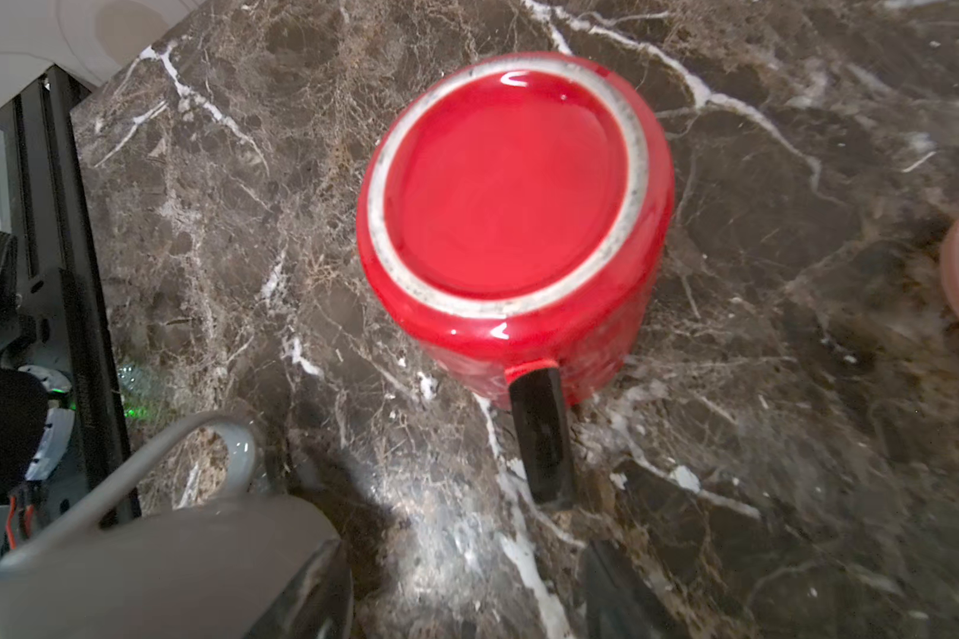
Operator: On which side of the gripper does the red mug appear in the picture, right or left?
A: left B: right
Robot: B
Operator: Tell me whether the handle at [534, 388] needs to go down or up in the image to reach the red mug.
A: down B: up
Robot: B
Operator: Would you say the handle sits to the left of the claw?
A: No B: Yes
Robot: A
